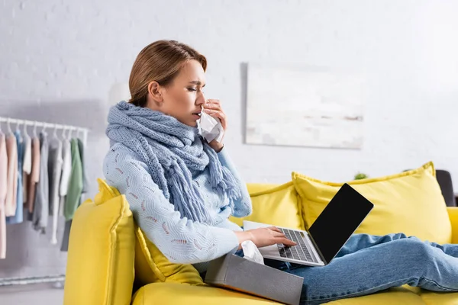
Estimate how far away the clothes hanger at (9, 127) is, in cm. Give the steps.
Endpoints: (7, 117), (10, 133)
Actual span: about 9.9 cm
Apparent span = sqrt((10 - 7)^2 + (133 - 117)^2) = 16 px
Focal length: about 510 px
Depth = focal length * actual span / apparent span = 510 * 9.9 / 16 = 315.6 cm
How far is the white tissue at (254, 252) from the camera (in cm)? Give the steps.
Endpoints: (248, 240), (261, 264)
Actual span: about 7.8 cm
Apparent span = sqrt((261 - 248)^2 + (264 - 240)^2) = 27 px
Depth = focal length * actual span / apparent span = 510 * 7.8 / 27 = 147.3 cm
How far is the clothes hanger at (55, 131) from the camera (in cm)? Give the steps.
Endpoints: (55, 123), (55, 138)
Actual span: about 9.3 cm
Apparent span = 138 - 123 = 15 px
Depth = focal length * actual span / apparent span = 510 * 9.3 / 15 = 316.2 cm
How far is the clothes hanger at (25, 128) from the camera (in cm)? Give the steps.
Endpoints: (26, 119), (25, 135)
Actual span: about 9.6 cm
Apparent span = sqrt((26 - 25)^2 + (135 - 119)^2) = 16 px
Depth = focal length * actual span / apparent span = 510 * 9.6 / 16 = 306.0 cm
